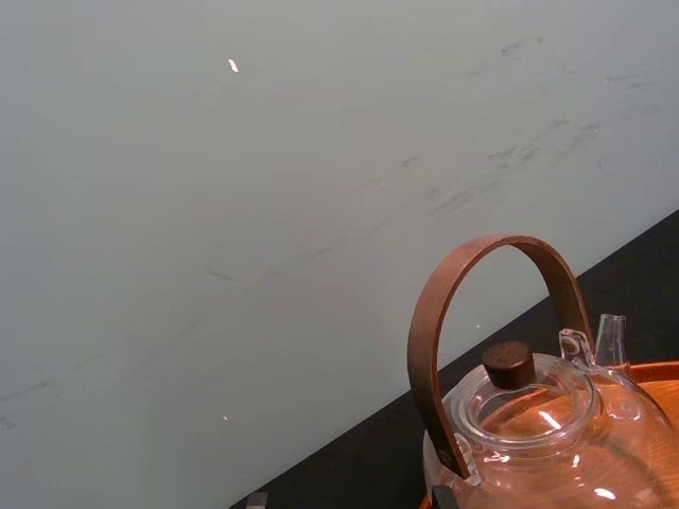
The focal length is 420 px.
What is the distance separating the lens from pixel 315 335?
0.416 metres

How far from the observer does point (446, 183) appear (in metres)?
0.422

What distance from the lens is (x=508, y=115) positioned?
42.6 centimetres

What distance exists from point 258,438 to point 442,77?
40.0 cm

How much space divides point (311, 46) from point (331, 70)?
0.087 feet

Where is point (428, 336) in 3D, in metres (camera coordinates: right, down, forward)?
(0.040, 0.038, 0.196)

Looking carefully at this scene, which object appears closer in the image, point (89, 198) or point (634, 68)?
point (89, 198)

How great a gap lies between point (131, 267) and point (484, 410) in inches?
12.00

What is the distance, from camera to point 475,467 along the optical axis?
20.7cm

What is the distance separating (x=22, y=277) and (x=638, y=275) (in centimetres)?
56.5

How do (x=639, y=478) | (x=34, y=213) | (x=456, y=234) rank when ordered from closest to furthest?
(x=639, y=478) → (x=34, y=213) → (x=456, y=234)

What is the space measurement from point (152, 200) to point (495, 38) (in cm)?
35.6

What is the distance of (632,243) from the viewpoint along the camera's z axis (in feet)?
1.574

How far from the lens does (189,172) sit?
0.364 metres

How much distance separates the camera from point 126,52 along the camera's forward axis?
0.337 m

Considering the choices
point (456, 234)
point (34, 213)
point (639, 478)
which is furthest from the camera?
point (456, 234)

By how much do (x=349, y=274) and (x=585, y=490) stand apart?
10.40 inches

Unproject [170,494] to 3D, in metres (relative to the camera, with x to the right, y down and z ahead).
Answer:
(-0.170, 0.236, 0.409)

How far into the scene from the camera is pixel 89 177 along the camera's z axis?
34.6 cm

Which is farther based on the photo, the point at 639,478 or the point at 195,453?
the point at 195,453

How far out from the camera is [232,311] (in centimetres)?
39.3

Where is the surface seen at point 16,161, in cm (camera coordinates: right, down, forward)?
(-26.0, -7.4, 33.2)
